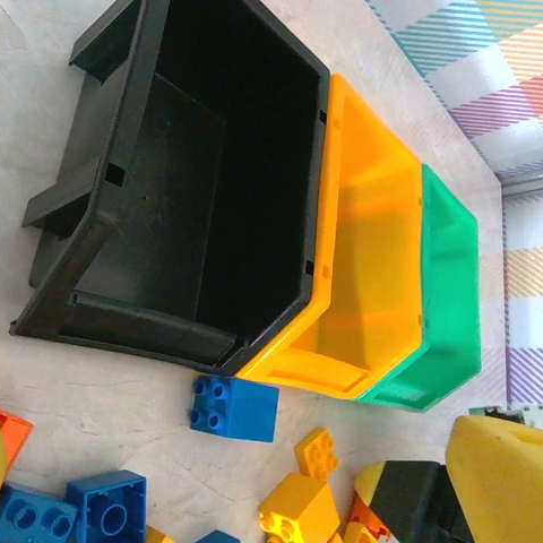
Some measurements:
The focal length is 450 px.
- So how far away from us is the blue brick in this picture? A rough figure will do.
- 10 inches.
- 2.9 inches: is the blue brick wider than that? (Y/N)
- N.
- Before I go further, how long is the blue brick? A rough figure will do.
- 2 inches.
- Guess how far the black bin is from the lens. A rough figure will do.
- 11 inches.
